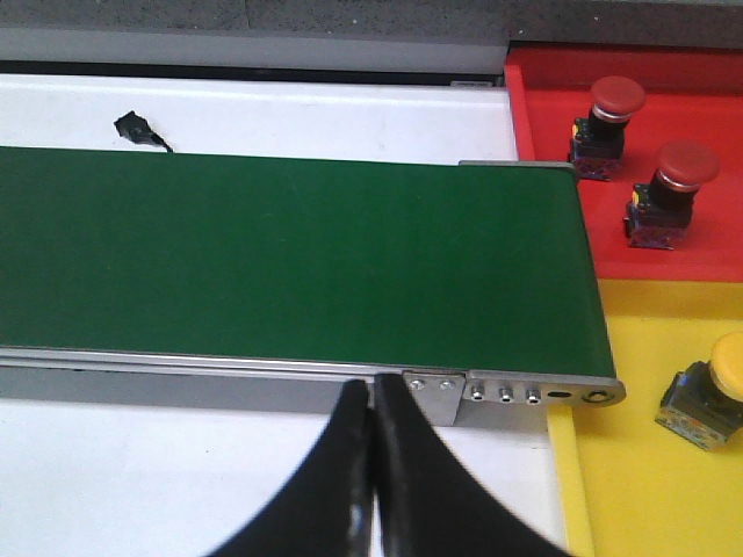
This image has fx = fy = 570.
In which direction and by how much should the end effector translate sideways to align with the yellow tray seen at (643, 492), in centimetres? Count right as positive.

15.0

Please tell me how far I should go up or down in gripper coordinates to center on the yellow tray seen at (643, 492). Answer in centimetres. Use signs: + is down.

16.2

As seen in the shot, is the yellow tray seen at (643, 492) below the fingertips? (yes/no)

yes

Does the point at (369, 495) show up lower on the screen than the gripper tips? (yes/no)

yes

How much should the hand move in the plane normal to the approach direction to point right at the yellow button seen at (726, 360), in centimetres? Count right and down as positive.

17.4, 7.4

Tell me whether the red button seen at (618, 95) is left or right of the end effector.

right

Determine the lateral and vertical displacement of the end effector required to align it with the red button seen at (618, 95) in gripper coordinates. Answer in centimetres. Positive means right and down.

17.2, -4.0

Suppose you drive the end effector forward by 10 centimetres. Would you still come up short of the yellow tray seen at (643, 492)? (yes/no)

yes

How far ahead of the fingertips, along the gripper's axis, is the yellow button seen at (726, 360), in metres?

0.156

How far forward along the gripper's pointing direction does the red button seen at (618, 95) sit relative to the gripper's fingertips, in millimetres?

329

